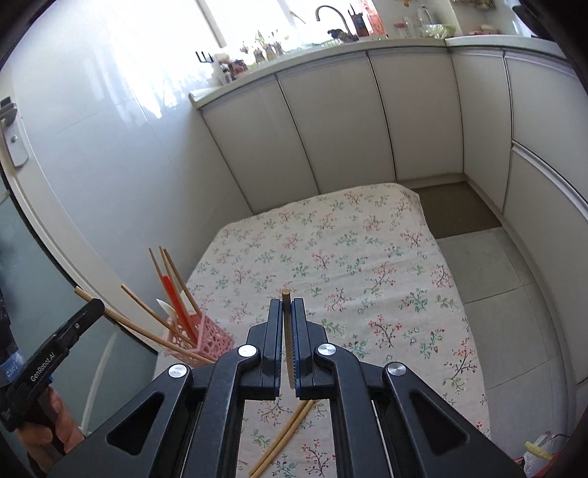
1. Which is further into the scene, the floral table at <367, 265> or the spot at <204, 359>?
the floral table at <367, 265>
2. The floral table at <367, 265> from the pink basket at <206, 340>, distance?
0.324 m
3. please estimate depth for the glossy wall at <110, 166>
0.472 m
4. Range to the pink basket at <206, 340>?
0.319 m
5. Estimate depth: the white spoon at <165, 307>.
0.326 m
